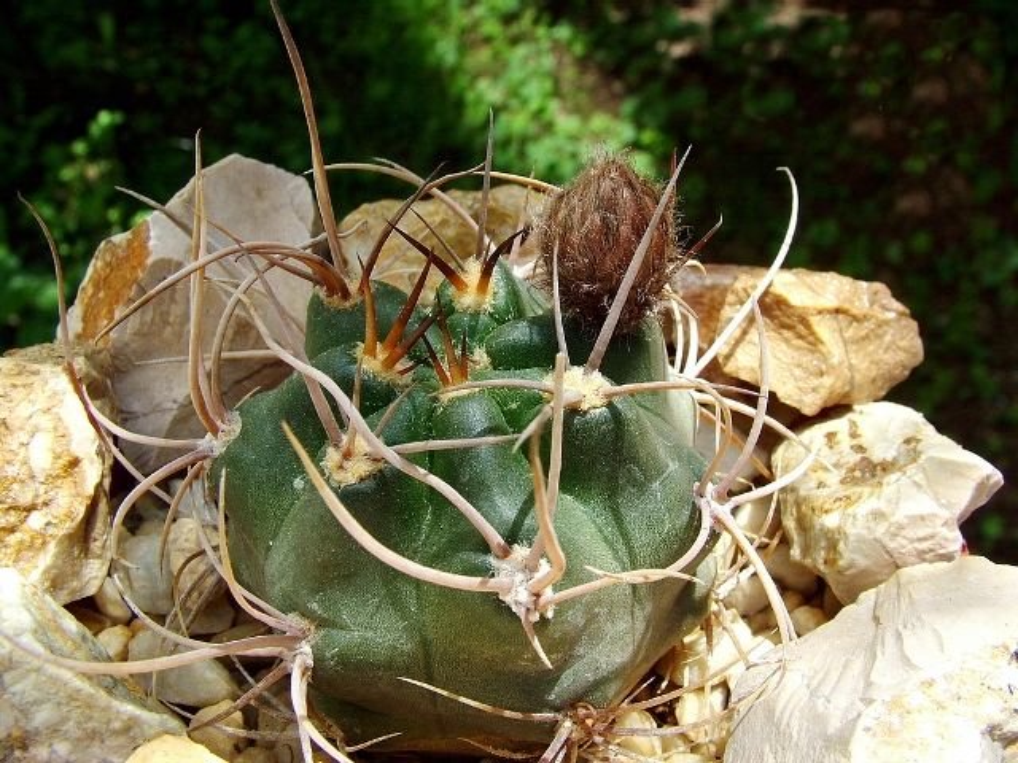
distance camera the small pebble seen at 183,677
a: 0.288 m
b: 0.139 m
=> a
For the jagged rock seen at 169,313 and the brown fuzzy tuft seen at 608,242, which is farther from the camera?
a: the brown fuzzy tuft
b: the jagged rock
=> b
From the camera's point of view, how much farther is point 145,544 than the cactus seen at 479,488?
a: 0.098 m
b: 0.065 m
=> b
